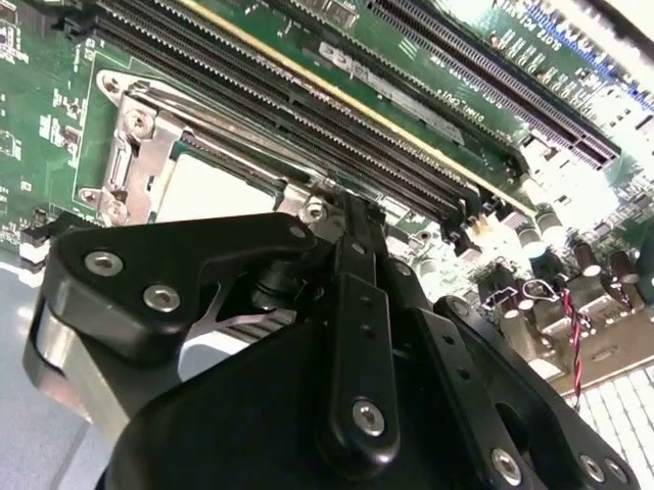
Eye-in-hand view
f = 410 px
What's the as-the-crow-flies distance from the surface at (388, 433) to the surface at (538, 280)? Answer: approximately 0.111 m
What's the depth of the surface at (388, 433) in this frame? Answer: approximately 0.062 m
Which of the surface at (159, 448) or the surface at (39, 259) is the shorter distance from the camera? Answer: the surface at (159, 448)
